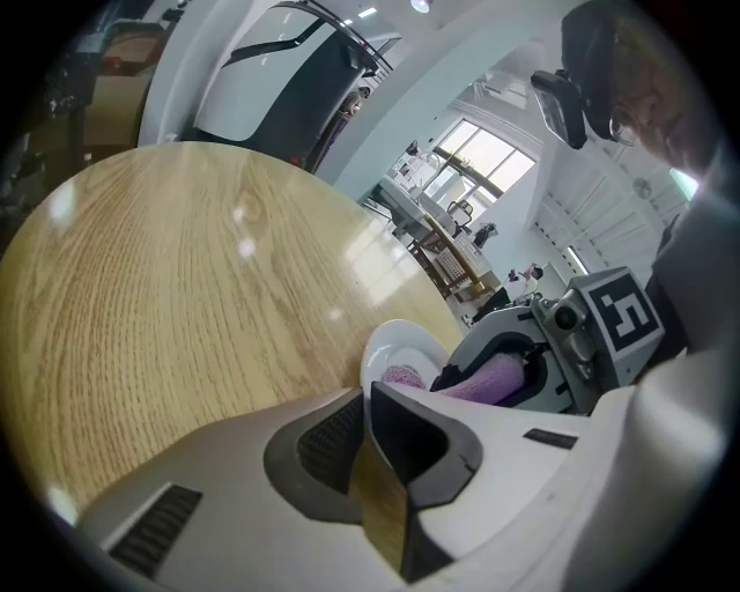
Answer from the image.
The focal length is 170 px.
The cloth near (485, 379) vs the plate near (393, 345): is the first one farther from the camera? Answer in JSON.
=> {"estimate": false}
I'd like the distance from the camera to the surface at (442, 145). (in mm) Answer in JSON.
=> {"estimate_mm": 4995}
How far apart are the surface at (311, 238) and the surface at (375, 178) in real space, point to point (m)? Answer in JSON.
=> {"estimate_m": 0.747}
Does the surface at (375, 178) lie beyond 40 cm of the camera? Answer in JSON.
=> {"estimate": true}
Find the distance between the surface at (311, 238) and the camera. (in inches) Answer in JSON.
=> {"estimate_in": 7.6}
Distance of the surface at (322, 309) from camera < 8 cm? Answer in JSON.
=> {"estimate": false}
